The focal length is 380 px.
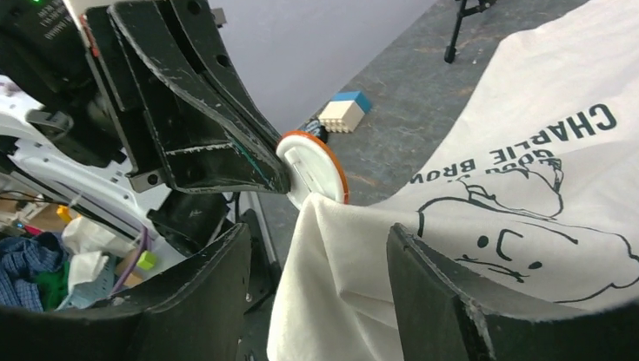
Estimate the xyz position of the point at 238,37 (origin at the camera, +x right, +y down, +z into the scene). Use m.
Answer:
(-0.147, -0.261, 0.690)

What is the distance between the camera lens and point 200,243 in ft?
1.52

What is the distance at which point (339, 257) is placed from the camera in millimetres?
152

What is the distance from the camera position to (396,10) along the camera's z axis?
2.424 feet

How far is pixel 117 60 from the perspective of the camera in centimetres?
19.1

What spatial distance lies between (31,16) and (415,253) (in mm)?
260

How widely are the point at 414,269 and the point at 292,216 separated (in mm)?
459

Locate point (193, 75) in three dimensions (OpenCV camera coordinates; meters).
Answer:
(-0.063, -0.053, 0.189)

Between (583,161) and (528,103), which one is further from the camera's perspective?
(528,103)

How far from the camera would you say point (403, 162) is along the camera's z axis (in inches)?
18.60

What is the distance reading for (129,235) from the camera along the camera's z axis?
796 mm

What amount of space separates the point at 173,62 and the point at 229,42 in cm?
54.8

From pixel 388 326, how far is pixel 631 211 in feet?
0.76

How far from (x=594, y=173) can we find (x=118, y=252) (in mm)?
884

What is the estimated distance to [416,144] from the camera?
18.89 inches

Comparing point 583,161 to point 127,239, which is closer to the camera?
point 583,161

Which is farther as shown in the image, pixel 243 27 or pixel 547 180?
pixel 243 27

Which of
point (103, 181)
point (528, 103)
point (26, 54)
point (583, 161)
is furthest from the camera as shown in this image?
point (103, 181)

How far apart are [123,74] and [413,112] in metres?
0.41

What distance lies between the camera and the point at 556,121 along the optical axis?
34.9 cm

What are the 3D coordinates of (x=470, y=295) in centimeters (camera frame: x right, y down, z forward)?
(3.1, 2.4, 7.7)

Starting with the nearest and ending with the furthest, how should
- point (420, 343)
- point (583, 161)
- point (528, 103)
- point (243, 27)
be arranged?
point (420, 343) < point (583, 161) < point (528, 103) < point (243, 27)

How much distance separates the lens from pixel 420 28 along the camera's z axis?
2.197ft
